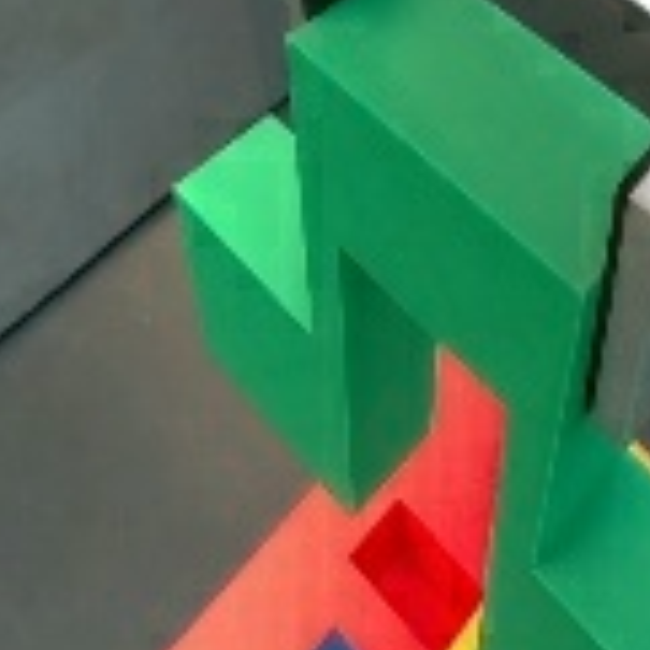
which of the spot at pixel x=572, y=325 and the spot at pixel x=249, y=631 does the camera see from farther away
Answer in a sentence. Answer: Of the spot at pixel x=572, y=325 and the spot at pixel x=249, y=631, the one with the larger depth is the spot at pixel x=249, y=631.
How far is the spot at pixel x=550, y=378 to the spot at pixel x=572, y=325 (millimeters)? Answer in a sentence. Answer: The Euclidean distance from the spot at pixel x=550, y=378 to the spot at pixel x=572, y=325 measures 10 mm.
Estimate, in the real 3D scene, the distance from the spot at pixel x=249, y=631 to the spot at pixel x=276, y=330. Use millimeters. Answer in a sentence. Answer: Measured in 3D, the distance from the spot at pixel x=249, y=631 to the spot at pixel x=276, y=330 is 207 mm.
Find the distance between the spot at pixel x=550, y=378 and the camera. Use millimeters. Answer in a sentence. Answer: The spot at pixel x=550, y=378 appears at a camera distance of 121 mm.
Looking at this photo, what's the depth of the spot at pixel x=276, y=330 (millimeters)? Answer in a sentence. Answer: The camera is separated from the spot at pixel x=276, y=330 by 198 mm.
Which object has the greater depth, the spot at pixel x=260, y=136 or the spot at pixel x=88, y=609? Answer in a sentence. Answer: Of the spot at pixel x=260, y=136 and the spot at pixel x=88, y=609, the camera is farther from the spot at pixel x=88, y=609.
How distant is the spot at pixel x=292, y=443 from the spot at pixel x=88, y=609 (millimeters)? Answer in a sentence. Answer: Going straight from the spot at pixel x=88, y=609 to the spot at pixel x=292, y=443 covers 269 mm.
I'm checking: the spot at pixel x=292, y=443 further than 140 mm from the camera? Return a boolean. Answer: True
